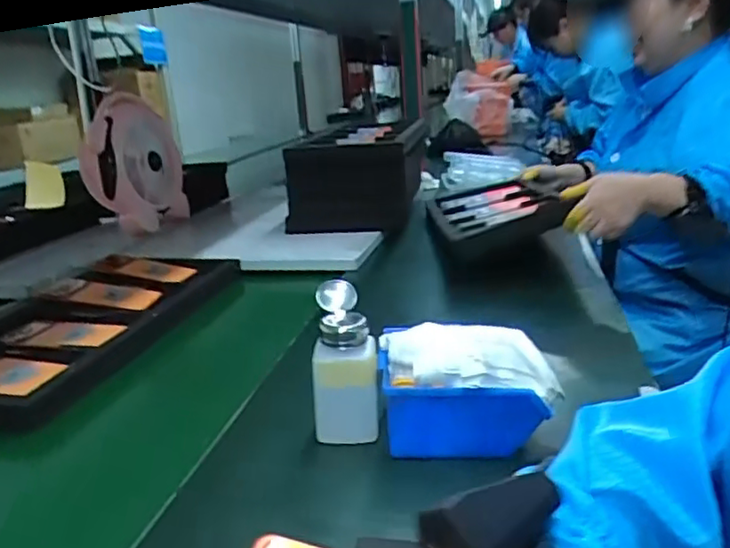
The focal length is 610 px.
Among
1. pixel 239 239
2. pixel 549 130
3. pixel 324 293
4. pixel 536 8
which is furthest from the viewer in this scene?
pixel 549 130

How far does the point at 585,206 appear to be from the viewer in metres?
0.782

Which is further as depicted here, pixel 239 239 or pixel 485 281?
pixel 239 239

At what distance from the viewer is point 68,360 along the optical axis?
66.7 centimetres

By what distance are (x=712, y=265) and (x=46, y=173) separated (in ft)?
4.053

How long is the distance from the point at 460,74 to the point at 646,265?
132.7cm

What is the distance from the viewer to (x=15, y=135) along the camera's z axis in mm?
1982

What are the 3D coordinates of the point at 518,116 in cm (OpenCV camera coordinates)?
(61.7, -63.3, 246.1)

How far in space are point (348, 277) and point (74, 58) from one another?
0.955 metres

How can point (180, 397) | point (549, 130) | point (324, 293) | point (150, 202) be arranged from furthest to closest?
point (549, 130)
point (150, 202)
point (180, 397)
point (324, 293)

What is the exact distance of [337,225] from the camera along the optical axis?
3.458 ft

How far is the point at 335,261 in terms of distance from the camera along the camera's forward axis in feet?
3.080

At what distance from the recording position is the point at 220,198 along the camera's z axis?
1.458 meters

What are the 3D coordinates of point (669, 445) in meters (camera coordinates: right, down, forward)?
(0.150, 0.084, 0.301)

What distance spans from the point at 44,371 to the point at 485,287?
558mm

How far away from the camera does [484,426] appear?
474 millimetres

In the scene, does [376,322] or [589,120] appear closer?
[376,322]

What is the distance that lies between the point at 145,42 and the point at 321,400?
7.162 feet

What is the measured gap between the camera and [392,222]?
1.063 metres

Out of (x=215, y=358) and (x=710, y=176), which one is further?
(x=215, y=358)

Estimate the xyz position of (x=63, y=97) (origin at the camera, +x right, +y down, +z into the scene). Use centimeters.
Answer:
(-109.7, -64.3, 223.3)

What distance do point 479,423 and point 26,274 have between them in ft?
2.592

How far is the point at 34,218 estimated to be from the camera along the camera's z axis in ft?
3.948
